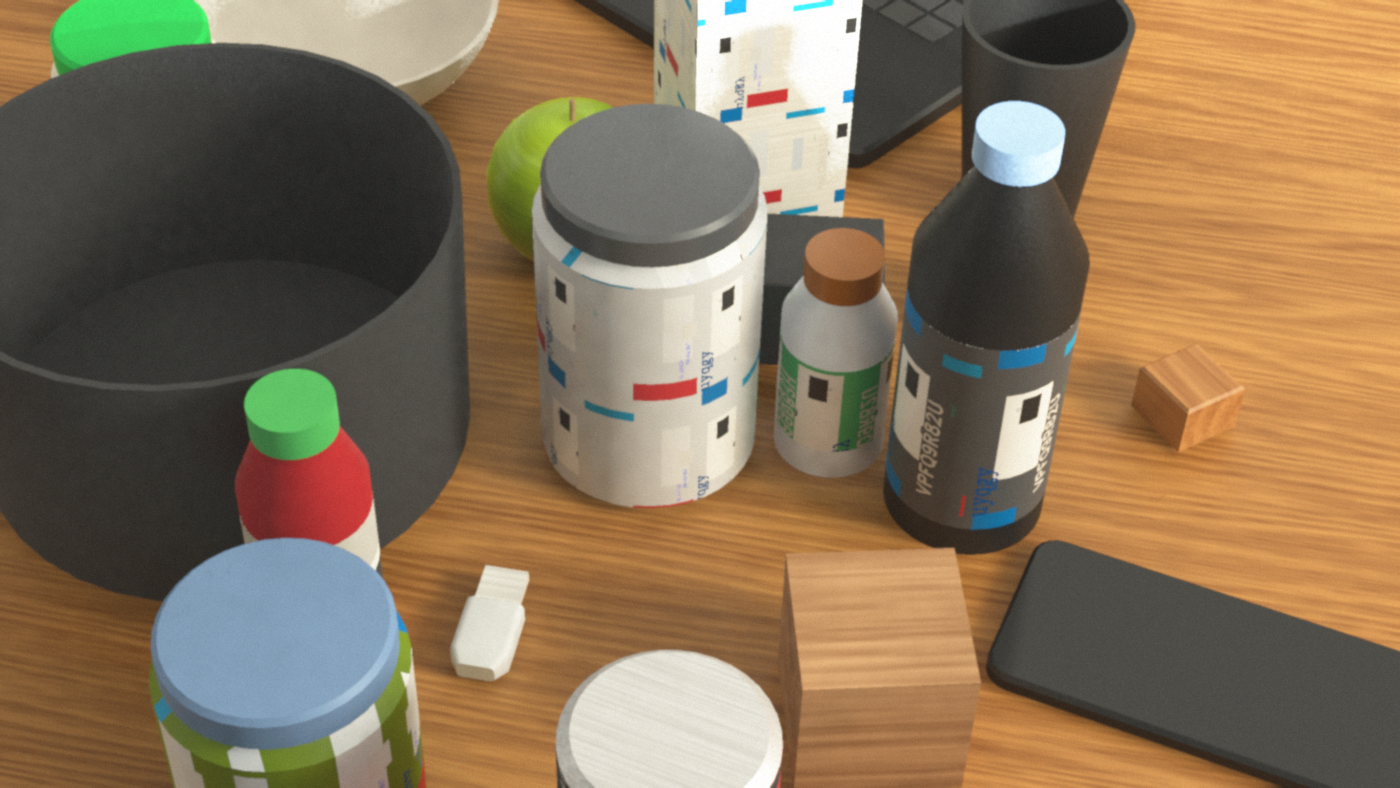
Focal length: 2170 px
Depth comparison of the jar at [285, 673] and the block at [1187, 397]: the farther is the block.
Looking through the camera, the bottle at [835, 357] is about 821 mm away.
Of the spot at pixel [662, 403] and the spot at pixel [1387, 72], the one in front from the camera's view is the spot at pixel [662, 403].
